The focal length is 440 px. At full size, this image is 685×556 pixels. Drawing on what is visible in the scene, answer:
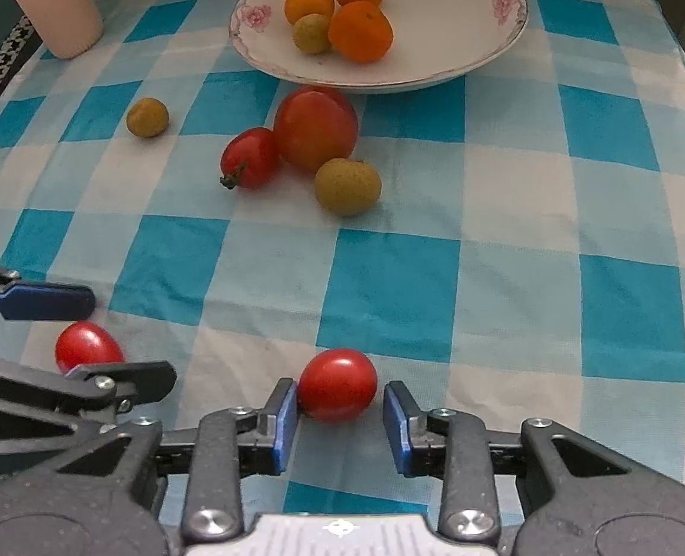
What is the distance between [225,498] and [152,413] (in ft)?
0.46

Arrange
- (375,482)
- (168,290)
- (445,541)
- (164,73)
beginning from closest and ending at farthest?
(445,541) → (375,482) → (168,290) → (164,73)

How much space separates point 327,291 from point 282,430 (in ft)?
0.31

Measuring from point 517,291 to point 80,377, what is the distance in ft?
0.57

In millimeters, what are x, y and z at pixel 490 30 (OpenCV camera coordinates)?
(91, -152, 228)

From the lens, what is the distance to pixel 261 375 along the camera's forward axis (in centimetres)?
18.2

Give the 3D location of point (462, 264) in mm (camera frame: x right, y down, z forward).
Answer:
(53, -6, 189)

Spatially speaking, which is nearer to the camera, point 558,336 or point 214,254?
point 558,336

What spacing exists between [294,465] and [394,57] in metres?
0.23

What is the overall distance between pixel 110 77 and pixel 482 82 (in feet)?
0.91

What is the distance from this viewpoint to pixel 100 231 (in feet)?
0.74

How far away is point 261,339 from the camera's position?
188 mm

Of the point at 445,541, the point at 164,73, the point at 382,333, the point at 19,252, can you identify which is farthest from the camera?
the point at 164,73

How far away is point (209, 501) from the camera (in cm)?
6.1

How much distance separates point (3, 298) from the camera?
0.479 feet

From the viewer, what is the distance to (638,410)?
14.9 cm

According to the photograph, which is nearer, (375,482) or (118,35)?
(375,482)

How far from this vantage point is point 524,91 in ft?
0.73

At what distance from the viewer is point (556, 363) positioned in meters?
0.16

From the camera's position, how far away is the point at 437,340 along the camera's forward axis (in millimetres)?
177

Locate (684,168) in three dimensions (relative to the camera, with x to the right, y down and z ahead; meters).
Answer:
(0.194, -0.064, 0.188)

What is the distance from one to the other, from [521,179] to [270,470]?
6.94 inches

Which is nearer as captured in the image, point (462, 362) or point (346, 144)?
point (462, 362)
